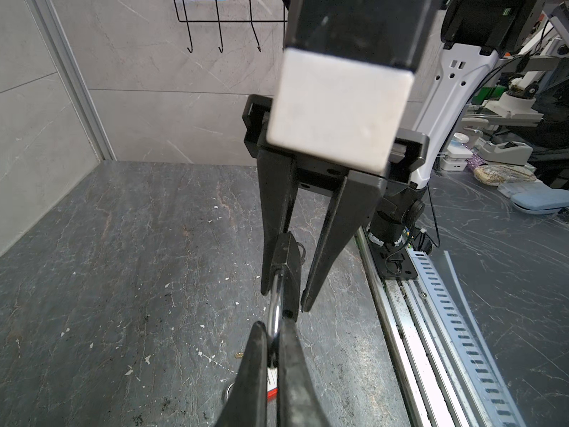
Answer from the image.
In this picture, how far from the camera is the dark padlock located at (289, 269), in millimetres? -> roughly 111 mm
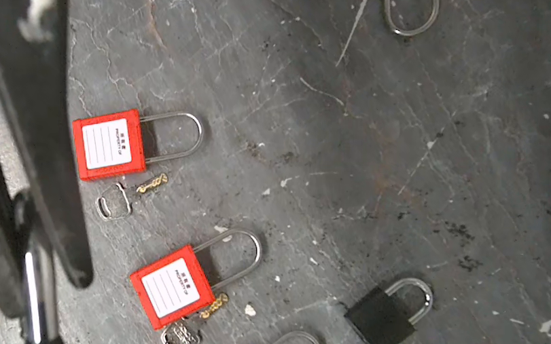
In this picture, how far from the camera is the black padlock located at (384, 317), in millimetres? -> roughly 323 mm
